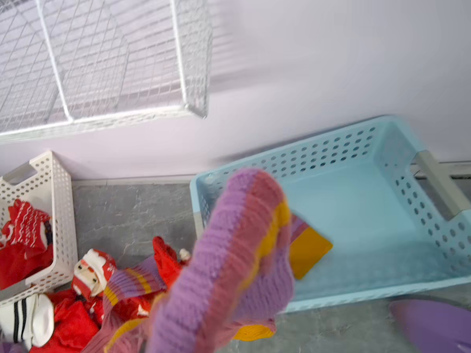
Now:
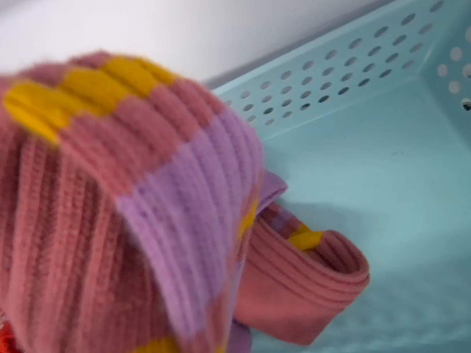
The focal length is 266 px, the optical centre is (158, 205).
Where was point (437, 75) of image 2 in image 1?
[379, 159]
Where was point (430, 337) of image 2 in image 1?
[376, 284]
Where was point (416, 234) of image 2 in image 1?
[370, 235]
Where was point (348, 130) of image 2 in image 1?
[336, 182]
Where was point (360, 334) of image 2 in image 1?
[341, 283]
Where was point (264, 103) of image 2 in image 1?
[292, 161]
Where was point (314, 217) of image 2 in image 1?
[317, 224]
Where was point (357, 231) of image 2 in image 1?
[340, 232]
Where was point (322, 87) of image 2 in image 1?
[322, 158]
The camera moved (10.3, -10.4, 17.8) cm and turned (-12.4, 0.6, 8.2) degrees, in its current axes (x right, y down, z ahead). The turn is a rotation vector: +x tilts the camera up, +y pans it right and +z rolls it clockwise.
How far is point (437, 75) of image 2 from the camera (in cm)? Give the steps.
In image 1: (379, 159)
Lens distortion: small, but non-square pixels can throw off triangulation
Depth ≈ 19.3 cm
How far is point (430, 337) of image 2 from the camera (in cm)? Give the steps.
In image 1: (376, 284)
Lens distortion: small, but non-square pixels can throw off triangulation
Depth ≈ 17.9 cm
